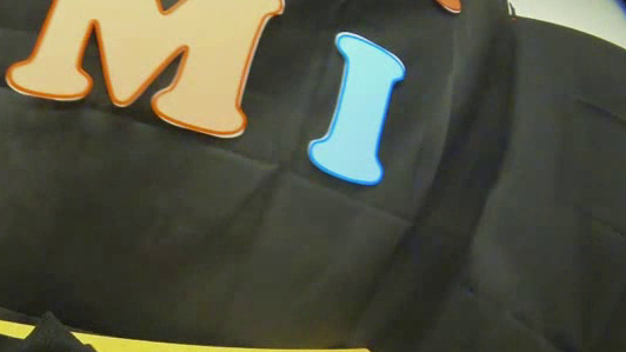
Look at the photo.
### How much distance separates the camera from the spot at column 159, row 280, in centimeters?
49.1

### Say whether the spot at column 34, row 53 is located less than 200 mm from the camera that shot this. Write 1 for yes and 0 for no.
0

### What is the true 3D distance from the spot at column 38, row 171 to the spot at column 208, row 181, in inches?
9.4

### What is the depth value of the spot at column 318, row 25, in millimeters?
591

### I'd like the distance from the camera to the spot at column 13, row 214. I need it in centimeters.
36.5

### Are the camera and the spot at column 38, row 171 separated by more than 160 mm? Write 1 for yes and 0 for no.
1

